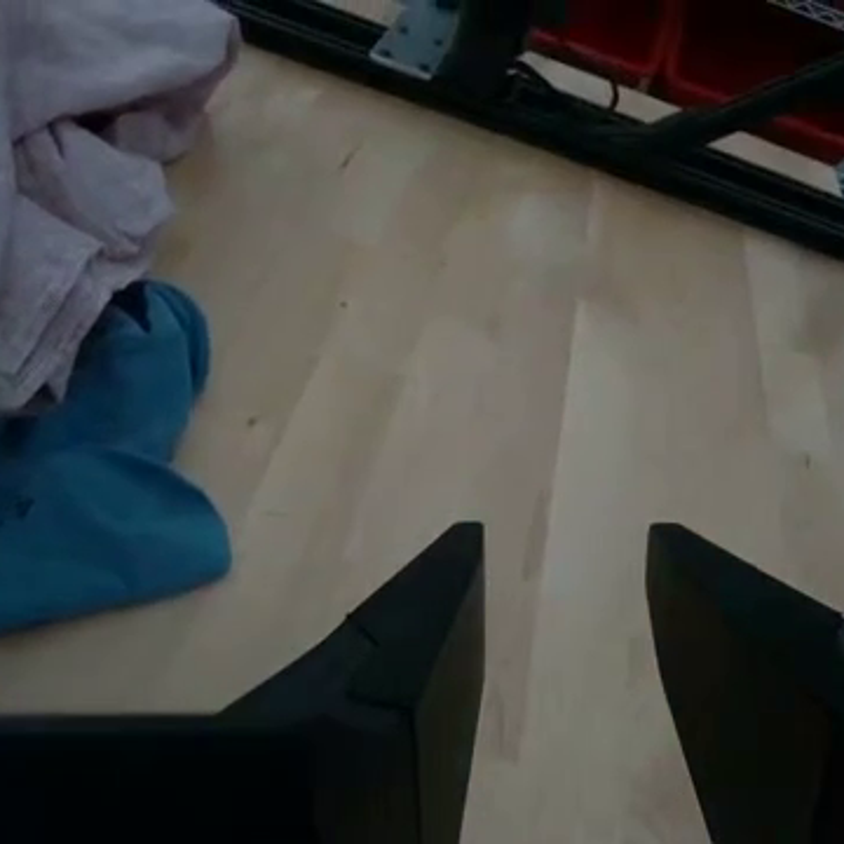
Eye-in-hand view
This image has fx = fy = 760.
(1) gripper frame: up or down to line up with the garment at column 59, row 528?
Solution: Down.
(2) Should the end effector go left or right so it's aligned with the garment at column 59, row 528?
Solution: left
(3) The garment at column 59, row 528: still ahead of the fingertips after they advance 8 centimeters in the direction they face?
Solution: Yes.
